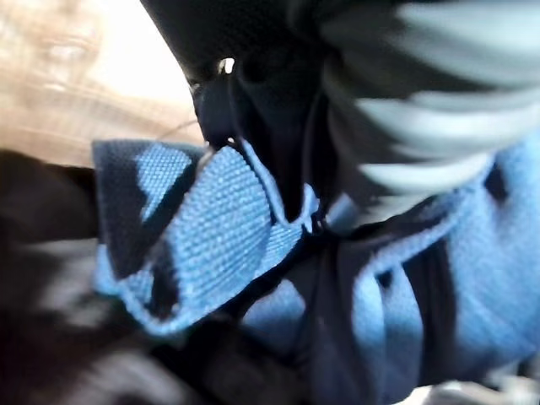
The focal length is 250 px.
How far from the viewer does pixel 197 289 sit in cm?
6.2

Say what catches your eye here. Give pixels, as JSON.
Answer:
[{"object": "blue cloth", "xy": [210, 236]}]

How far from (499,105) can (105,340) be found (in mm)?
123

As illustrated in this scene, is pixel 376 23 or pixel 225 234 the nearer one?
pixel 376 23

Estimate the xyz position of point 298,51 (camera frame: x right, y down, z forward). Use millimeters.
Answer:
(5, -37, 62)

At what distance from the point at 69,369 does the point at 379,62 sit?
118 mm

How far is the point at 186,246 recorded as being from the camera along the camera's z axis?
6.2 cm

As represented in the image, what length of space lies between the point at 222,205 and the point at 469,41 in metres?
0.057

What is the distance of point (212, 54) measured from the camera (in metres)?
0.068

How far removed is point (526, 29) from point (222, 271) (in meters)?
0.073

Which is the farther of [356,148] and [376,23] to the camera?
[356,148]

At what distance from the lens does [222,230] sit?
6.6 centimetres

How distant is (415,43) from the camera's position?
0.130 feet

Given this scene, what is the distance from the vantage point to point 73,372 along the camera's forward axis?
76 mm

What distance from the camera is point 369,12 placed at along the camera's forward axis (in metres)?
0.038

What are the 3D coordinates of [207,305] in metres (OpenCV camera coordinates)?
(-0.018, 0.026, 0.064)

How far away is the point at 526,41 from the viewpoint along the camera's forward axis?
35 mm
